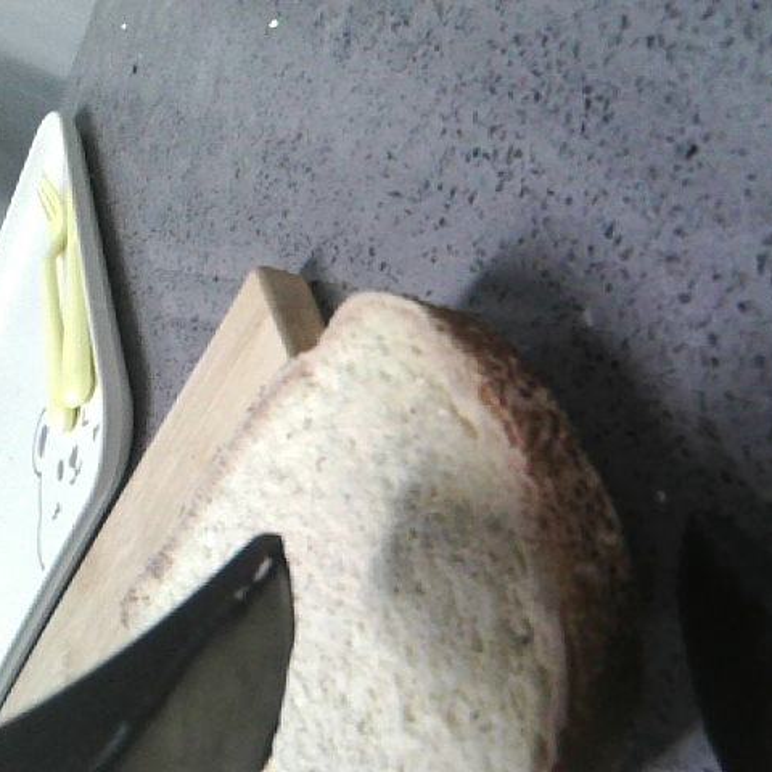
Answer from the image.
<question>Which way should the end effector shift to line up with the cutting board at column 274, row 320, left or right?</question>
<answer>left</answer>
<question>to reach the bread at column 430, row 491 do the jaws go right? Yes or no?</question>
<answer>No.</answer>
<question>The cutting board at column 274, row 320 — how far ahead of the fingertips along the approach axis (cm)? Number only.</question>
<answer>10.6</answer>
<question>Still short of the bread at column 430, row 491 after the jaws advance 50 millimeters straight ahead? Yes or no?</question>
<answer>No.</answer>
